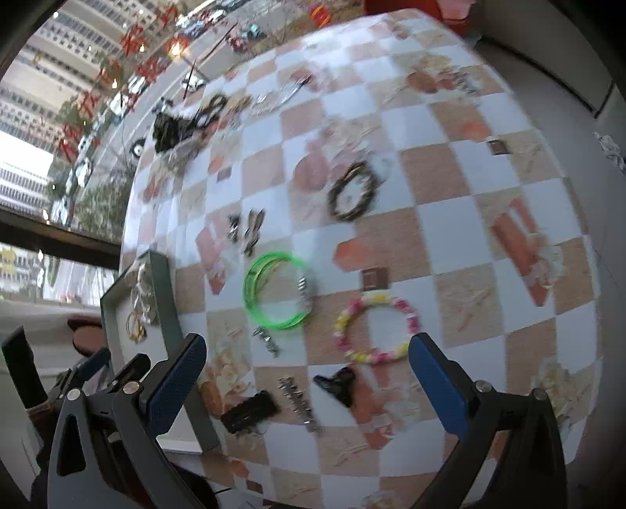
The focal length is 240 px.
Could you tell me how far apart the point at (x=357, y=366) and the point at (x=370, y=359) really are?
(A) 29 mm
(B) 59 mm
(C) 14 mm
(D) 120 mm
(C) 14 mm
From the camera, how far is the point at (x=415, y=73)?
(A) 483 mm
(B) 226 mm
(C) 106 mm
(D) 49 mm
(B) 226 mm
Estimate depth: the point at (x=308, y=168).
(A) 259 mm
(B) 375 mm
(A) 259 mm
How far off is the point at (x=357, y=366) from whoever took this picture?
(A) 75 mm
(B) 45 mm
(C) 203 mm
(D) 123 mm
(C) 203 mm
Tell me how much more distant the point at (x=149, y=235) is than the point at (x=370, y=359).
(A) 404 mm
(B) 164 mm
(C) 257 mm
(B) 164 mm
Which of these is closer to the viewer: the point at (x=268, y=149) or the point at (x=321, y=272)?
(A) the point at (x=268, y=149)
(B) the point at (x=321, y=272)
(B) the point at (x=321, y=272)
